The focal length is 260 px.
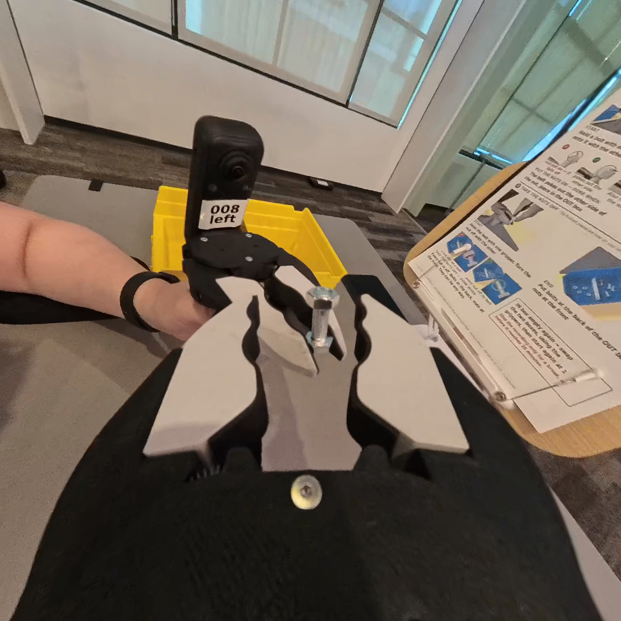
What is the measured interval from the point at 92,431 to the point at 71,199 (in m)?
0.458

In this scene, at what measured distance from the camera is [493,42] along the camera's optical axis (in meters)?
2.280

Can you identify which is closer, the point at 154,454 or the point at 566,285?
the point at 154,454

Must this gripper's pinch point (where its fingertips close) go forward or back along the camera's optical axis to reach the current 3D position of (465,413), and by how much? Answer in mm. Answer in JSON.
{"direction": "back", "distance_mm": 76}

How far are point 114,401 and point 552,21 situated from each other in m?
4.801

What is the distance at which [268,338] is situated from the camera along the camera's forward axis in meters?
0.154

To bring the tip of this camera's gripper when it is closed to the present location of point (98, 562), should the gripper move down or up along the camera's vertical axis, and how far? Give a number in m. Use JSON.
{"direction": "down", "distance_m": 0.047}

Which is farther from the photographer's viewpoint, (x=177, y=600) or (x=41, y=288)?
(x=41, y=288)

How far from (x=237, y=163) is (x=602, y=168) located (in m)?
0.410

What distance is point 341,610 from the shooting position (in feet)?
0.123

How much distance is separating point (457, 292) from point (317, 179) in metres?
2.952

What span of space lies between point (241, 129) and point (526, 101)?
4.939m

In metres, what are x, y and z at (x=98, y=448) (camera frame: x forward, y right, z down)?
(0.061, -0.050, 0.032)

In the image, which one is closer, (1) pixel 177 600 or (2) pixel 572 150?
(1) pixel 177 600

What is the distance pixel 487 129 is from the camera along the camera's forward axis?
342.2cm

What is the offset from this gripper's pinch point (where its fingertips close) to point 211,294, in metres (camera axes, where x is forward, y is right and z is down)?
(0.023, -0.062, -0.004)

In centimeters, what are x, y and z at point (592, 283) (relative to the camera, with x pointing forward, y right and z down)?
(28.7, 31.0, -3.0)

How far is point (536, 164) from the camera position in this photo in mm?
352

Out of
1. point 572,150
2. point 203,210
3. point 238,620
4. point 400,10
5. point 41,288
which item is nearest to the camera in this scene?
point 238,620

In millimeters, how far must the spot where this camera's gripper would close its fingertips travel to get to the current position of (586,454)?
343

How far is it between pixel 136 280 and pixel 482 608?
317 millimetres

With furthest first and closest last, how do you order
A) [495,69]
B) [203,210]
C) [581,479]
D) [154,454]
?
1. [495,69]
2. [581,479]
3. [203,210]
4. [154,454]

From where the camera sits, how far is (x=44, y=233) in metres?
0.287

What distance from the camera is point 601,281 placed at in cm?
28.2

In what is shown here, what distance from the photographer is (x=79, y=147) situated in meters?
1.927

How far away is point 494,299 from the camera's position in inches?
13.89

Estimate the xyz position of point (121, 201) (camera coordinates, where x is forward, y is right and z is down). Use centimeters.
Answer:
(53.8, -39.1, -22.5)
